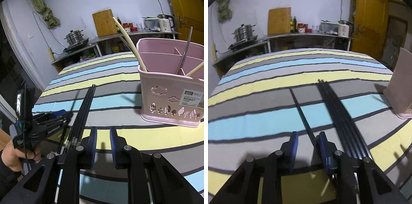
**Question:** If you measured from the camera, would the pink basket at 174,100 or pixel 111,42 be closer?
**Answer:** pink basket at 174,100

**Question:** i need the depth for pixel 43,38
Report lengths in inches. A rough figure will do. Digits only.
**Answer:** 40

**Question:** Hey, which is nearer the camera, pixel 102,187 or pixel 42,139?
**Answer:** pixel 102,187

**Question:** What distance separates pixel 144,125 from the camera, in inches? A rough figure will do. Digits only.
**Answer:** 7

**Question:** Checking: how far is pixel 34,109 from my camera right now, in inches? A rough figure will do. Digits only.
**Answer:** 15

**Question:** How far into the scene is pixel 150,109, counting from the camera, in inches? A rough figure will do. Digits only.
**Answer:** 6

